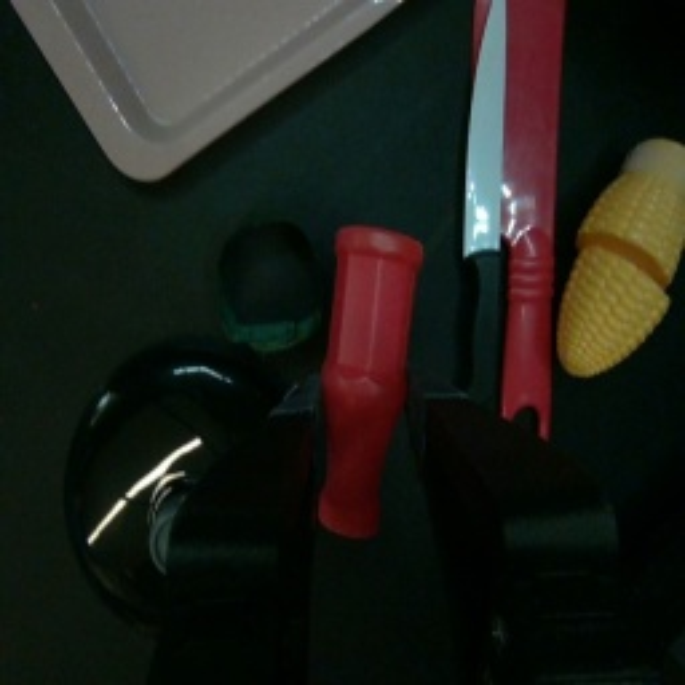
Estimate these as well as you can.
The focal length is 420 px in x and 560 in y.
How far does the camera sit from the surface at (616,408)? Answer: 21.5cm.
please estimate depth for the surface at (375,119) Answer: 17.8cm.
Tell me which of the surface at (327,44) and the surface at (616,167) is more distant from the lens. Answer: The surface at (616,167).
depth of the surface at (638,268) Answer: 16.6cm.
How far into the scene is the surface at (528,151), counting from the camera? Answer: 18.1cm.
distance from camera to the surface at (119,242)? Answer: 17.6cm.
